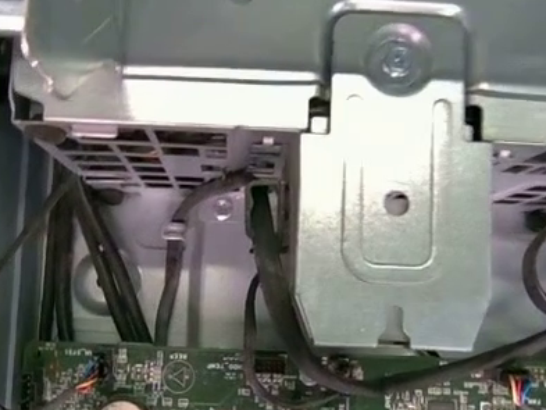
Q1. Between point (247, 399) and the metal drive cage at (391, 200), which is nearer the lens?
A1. The metal drive cage at (391, 200), I think.

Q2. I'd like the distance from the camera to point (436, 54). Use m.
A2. Its depth is about 0.146 meters.

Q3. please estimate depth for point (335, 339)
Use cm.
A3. Approximately 13.2 centimeters.

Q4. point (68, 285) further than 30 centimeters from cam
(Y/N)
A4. N

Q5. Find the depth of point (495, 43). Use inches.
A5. It's roughly 5.8 inches from the lens.

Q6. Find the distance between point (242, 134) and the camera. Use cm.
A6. About 14.7 centimeters.

